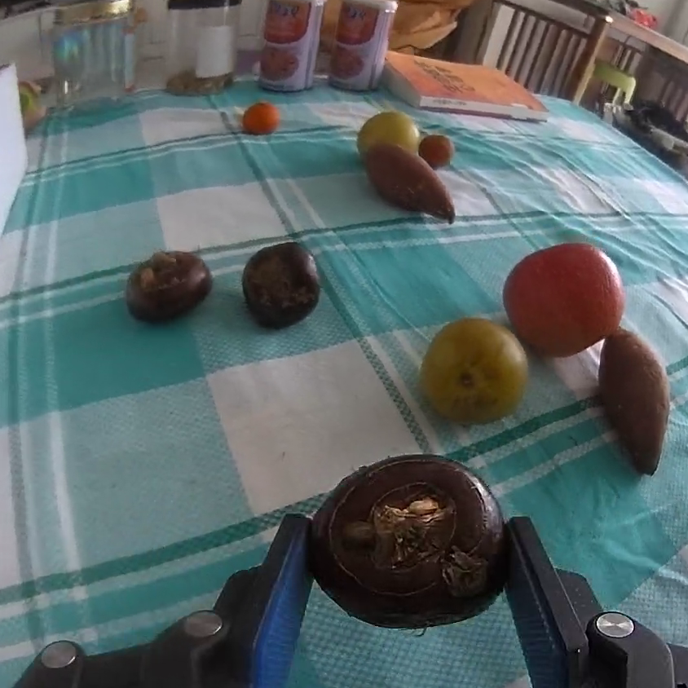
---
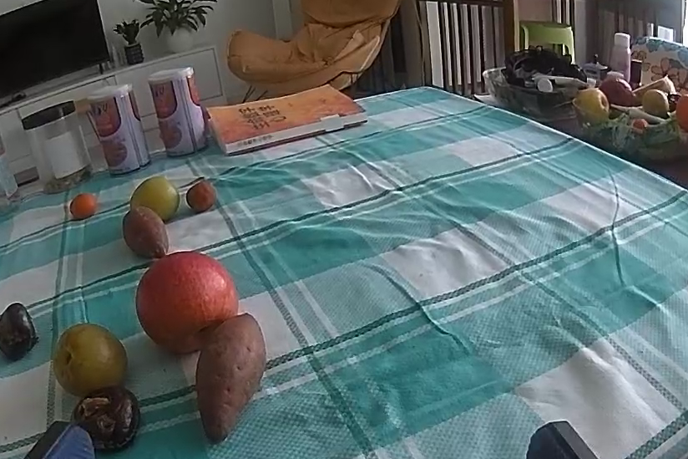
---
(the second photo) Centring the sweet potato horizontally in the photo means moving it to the right.
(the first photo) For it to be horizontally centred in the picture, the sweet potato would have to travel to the left.
